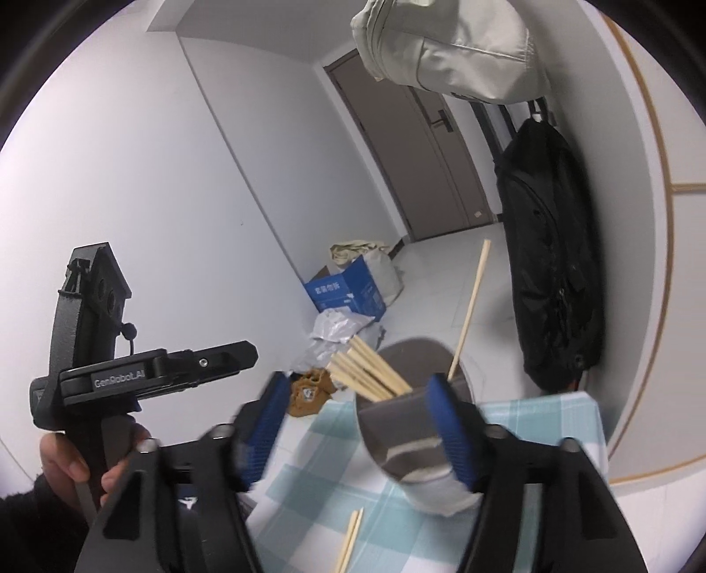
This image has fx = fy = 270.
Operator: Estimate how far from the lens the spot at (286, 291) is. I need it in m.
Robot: approx. 1.40 metres
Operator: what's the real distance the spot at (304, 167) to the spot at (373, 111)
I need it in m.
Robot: approx. 1.00 metres
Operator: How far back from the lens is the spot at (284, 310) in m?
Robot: approx. 1.37 metres
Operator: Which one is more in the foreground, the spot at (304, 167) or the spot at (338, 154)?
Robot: the spot at (304, 167)
